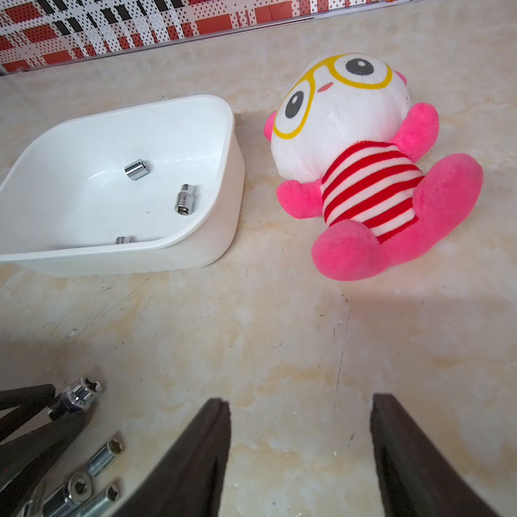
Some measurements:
### Which is closer to your fingertips, the plush doll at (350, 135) or the small chrome socket at (183, 207)?
(a) the plush doll (b) the small chrome socket
a

